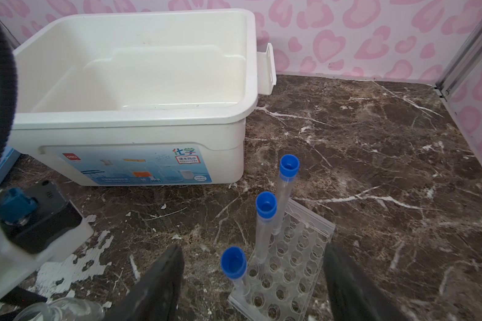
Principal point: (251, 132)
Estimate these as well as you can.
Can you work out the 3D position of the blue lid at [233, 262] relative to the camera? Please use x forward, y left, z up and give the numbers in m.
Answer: (0.128, 0.011, -0.073)
